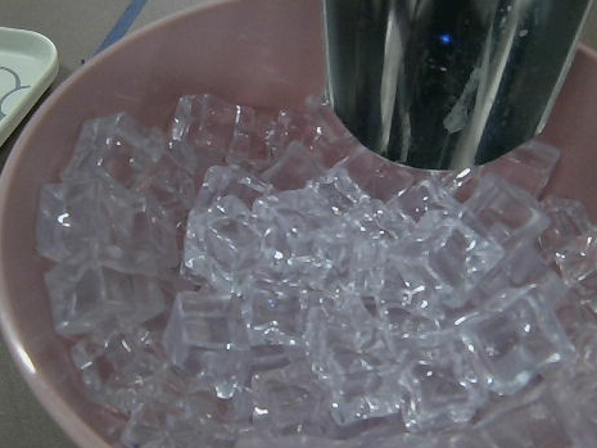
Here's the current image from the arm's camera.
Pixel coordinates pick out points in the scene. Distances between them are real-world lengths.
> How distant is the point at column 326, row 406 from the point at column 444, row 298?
0.049 metres
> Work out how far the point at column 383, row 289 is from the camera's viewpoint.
0.186 metres
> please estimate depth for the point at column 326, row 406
0.167 metres
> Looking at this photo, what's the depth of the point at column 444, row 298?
0.183 metres
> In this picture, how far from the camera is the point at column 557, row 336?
0.175 metres
